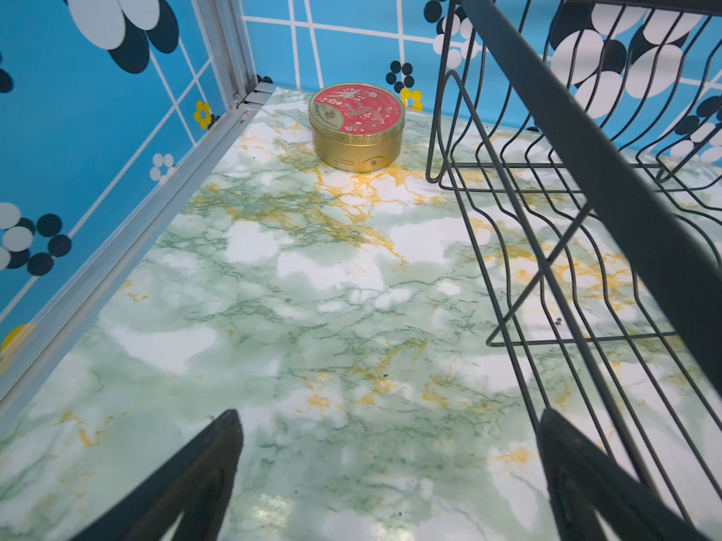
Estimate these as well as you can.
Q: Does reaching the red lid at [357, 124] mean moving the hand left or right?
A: Confirmed: left.
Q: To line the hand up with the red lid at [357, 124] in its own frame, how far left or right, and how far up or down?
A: The gripper should go 2.6 centimetres left and 5.9 centimetres up.
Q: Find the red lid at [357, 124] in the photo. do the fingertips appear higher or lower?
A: The fingertips are lower in the photo.
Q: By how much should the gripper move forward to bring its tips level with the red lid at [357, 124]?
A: That'd be 24.9 centimetres.
